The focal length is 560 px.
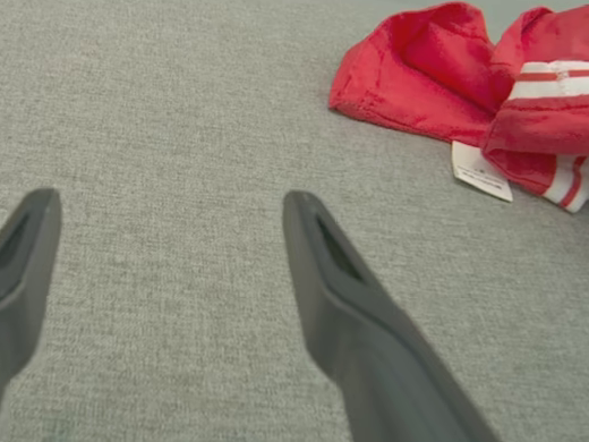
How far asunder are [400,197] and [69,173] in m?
0.136

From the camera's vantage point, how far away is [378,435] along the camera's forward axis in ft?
0.246

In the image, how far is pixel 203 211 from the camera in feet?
0.673

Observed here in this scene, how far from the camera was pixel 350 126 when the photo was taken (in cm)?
27.2

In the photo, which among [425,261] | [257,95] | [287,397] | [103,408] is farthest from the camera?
[257,95]

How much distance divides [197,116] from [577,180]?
0.166 m

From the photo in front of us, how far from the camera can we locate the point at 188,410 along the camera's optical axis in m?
0.158

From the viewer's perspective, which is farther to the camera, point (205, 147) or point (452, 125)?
point (452, 125)

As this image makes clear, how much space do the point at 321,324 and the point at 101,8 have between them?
261 mm

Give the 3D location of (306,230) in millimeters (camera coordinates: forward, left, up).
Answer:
(97, -2, -2)

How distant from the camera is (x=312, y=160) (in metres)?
0.246

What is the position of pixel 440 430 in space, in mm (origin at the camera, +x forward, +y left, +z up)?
(71, -16, -24)

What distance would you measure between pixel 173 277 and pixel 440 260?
0.104 m

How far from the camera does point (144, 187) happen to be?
7.99 inches

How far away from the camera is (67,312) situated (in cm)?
16.1

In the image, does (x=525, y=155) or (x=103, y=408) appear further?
(x=525, y=155)

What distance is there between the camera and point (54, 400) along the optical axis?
5.72 inches

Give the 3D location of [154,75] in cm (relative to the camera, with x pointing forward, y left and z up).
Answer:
(25.4, 6.5, 6.9)

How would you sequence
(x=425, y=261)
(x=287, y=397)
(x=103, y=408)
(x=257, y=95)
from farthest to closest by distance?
(x=257, y=95) > (x=425, y=261) > (x=287, y=397) > (x=103, y=408)

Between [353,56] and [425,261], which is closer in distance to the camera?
[425,261]

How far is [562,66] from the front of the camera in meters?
0.257
